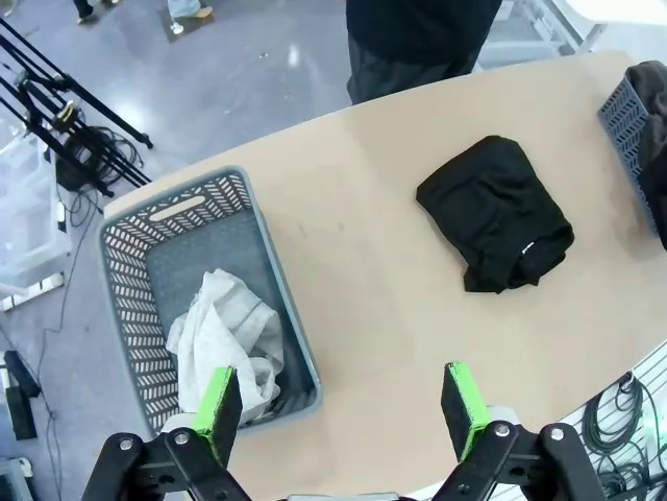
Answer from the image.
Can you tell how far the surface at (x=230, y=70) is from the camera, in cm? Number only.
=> 166.9
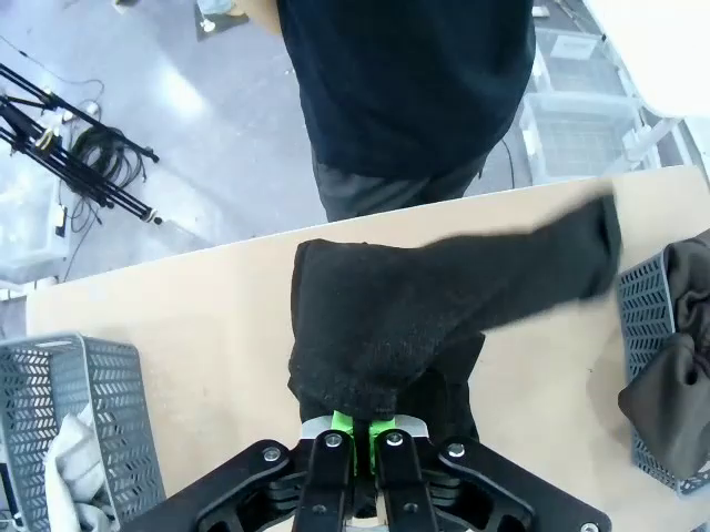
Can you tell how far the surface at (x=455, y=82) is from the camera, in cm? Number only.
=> 40.2
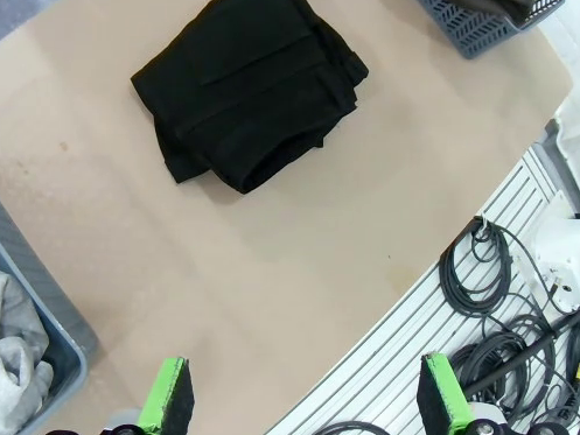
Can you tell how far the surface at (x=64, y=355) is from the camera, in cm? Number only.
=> 40.4
